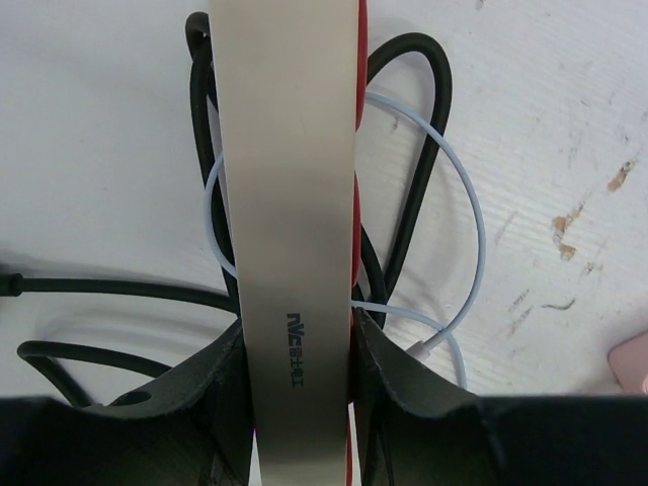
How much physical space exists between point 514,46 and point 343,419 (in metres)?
0.168

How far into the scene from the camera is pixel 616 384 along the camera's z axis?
0.202 meters

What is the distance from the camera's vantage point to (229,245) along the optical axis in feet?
0.625

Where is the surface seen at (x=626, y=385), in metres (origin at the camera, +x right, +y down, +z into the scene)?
(0.143, 0.067, 0.189)

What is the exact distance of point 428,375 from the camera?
84 mm

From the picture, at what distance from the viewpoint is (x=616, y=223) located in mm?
185

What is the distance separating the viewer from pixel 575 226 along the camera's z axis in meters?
0.186

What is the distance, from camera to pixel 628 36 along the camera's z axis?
0.551ft

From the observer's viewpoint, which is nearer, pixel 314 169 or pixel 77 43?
pixel 314 169

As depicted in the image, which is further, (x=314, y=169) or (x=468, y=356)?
(x=468, y=356)

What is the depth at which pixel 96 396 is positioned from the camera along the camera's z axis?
0.219m

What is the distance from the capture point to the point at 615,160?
0.179m

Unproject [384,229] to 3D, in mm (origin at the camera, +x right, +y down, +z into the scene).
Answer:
(26, -8, 190)

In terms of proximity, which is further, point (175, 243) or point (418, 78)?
point (175, 243)

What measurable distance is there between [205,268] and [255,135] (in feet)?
0.430

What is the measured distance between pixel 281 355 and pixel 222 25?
79 mm

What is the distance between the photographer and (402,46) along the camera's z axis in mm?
166

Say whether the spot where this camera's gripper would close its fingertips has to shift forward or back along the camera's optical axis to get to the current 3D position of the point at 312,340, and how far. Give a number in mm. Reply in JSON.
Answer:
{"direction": "back", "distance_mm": 42}

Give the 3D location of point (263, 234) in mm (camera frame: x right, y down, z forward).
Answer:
(-16, -3, 92)

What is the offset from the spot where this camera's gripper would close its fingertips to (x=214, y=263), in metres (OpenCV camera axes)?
(-0.050, -0.016, 0.050)

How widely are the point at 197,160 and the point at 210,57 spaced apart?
0.152 ft

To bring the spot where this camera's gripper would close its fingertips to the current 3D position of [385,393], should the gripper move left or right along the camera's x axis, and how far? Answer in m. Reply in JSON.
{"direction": "right", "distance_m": 0.018}

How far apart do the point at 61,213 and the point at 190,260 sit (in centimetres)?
6.9

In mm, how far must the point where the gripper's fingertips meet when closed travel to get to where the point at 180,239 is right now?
87

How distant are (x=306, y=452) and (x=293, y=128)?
3.87 inches
